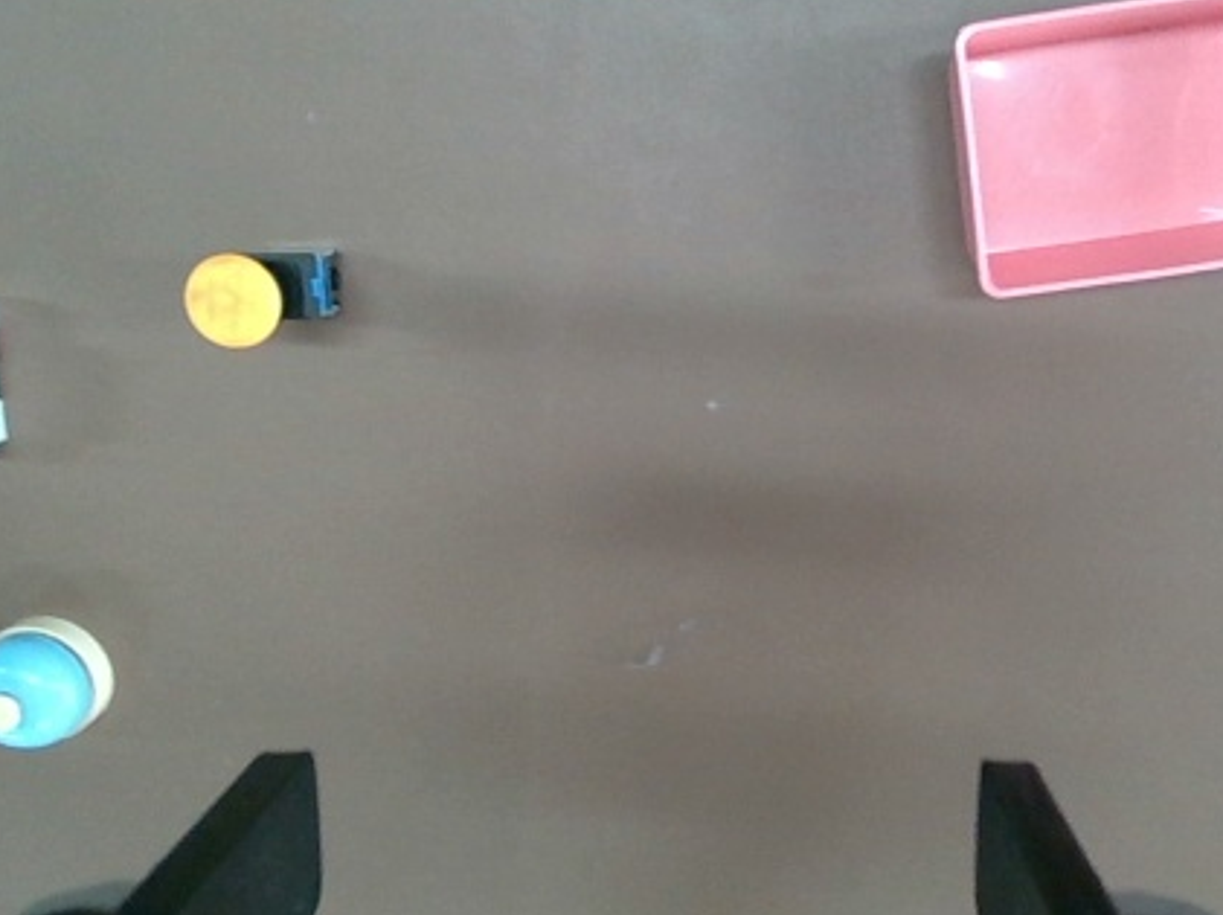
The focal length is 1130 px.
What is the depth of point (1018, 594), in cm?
56.2
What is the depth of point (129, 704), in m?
0.586
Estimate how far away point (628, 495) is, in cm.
55.5
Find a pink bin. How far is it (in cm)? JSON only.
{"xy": [1143, 140], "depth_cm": 51.2}
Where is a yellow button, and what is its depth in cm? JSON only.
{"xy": [233, 294], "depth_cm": 45.8}
